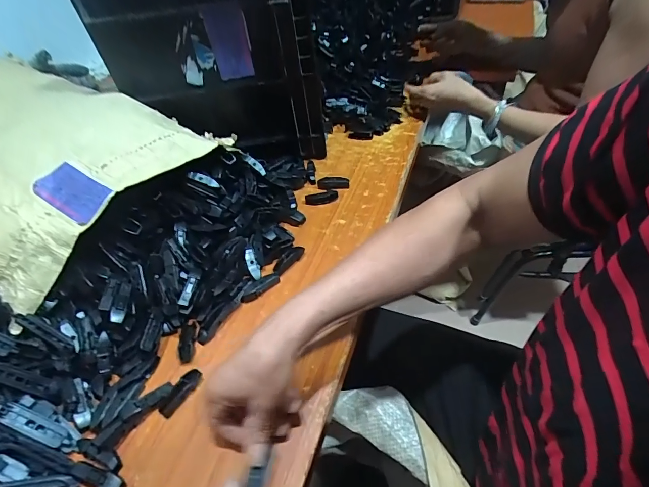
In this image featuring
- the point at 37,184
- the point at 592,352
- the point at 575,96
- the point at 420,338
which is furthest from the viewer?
the point at 575,96

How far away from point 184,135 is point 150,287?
0.731 feet

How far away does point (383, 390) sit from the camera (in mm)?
474

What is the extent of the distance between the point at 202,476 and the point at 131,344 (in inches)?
6.48

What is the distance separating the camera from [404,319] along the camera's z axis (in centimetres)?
55.1

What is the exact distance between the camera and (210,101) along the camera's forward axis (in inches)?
22.97

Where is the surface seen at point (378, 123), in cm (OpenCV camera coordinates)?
(10.3, -22.8, 69.2)

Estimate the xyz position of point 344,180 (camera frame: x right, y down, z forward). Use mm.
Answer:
(33, -102, 590)

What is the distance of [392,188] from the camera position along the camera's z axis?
0.585m

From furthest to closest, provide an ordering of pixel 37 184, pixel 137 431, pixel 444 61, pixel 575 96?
pixel 444 61
pixel 575 96
pixel 37 184
pixel 137 431

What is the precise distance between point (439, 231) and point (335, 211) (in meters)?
0.257

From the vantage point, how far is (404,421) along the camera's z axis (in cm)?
43.8

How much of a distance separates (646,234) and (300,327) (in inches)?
9.61

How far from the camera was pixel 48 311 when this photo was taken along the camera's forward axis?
431 millimetres

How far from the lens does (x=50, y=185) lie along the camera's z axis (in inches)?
16.96

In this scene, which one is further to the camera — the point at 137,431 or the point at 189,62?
the point at 189,62

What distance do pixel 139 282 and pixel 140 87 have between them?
1.059 ft

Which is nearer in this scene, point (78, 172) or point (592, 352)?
point (592, 352)

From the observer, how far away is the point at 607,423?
0.685 ft

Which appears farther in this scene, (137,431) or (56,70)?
(56,70)

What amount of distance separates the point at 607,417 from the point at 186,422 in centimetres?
35.5

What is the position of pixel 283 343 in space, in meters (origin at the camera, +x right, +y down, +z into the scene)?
(-0.036, 0.088, 0.319)

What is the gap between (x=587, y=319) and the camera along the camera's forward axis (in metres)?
0.223
